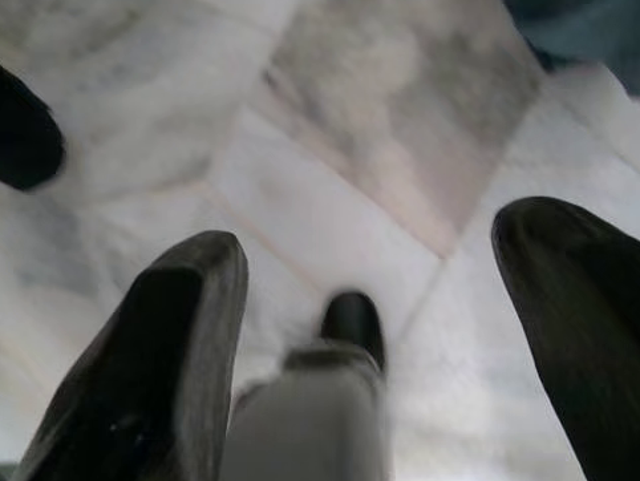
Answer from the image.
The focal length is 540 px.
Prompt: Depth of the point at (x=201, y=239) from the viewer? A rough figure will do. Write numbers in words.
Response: ninety millimetres

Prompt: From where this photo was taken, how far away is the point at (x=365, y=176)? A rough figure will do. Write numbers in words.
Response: six hundred thirty-nine millimetres

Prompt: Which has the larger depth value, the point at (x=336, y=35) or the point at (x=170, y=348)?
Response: the point at (x=336, y=35)

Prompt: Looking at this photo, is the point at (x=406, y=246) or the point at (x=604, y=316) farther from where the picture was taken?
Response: the point at (x=406, y=246)

